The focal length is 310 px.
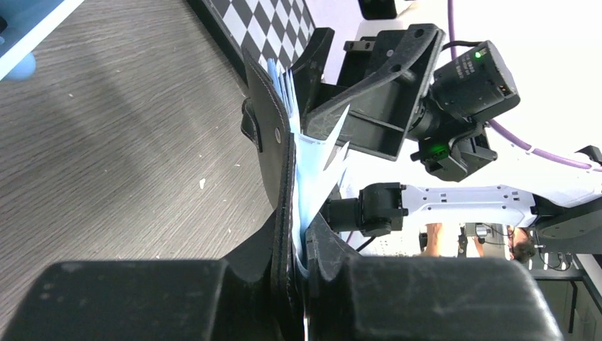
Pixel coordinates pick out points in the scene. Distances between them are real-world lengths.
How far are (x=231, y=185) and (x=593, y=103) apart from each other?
0.781 metres

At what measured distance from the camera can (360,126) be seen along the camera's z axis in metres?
0.223

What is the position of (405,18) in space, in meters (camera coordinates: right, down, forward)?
(0.093, -0.137, 0.273)

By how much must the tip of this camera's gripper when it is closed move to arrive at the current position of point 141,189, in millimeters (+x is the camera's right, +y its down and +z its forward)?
(-121, -4, 88)

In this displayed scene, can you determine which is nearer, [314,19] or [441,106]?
[441,106]

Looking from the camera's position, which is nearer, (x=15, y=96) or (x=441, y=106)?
(x=15, y=96)

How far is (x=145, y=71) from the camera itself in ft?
0.837

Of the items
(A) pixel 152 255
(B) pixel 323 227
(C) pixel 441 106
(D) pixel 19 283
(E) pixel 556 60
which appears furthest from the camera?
(E) pixel 556 60

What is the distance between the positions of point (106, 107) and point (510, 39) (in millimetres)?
735

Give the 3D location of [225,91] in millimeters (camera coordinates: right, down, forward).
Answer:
(-88, -92, 356)

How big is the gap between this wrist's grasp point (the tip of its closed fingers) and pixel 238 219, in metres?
0.213

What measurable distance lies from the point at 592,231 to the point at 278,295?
1.928 feet

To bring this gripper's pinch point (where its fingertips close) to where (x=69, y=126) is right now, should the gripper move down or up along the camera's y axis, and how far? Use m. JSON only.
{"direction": "up", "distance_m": 0.047}

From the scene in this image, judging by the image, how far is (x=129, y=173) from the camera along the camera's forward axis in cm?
22.9

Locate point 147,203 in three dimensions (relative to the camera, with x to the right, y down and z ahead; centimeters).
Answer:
(-12.1, 2.5, 24.1)

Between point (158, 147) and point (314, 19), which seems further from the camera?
point (314, 19)

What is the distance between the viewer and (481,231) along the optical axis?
3.420 ft

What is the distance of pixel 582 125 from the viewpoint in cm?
67.6

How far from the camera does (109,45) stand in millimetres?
228

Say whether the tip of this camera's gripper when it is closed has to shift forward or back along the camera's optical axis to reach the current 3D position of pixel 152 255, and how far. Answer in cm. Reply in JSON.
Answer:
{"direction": "forward", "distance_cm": 8.9}

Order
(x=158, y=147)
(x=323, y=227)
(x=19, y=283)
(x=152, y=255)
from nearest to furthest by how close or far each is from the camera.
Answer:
(x=323, y=227) → (x=19, y=283) → (x=152, y=255) → (x=158, y=147)

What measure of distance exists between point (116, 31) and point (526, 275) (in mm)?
288

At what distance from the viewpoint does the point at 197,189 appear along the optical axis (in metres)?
0.294

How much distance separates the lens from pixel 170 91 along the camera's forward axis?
277 millimetres

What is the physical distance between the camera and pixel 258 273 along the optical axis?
65 mm

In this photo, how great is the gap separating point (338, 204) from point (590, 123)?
0.603 m

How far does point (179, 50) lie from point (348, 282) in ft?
1.032
